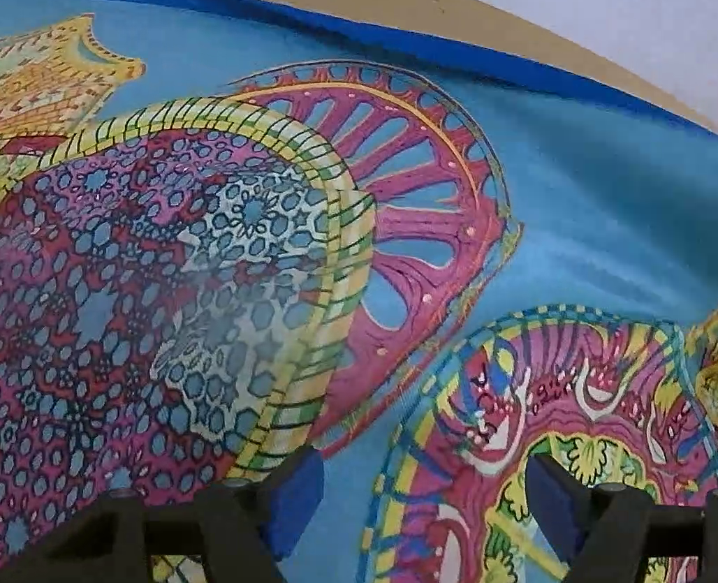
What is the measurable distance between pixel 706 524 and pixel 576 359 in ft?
0.452

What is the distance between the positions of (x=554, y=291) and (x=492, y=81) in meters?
0.156

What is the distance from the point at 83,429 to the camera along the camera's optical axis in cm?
15.2

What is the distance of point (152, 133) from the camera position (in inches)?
9.09

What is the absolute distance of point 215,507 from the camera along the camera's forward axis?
0.088 meters

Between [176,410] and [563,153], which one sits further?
[563,153]

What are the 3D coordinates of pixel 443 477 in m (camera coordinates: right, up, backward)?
(0.028, -0.062, -0.167)

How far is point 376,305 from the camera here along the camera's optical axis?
20.1 cm

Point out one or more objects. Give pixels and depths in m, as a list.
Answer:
- patterned scarf (568, 204): 0.256 m

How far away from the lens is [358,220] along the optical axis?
0.732ft

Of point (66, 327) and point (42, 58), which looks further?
point (42, 58)

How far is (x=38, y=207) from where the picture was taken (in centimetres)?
19.4

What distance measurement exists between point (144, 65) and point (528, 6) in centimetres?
32.3

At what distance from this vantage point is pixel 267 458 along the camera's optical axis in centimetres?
16.1

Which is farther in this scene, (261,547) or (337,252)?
(337,252)

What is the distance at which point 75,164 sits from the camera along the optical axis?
0.211 metres

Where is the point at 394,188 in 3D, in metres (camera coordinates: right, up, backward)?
(0.016, 0.047, -0.238)

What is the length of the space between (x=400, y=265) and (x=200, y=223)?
0.274ft
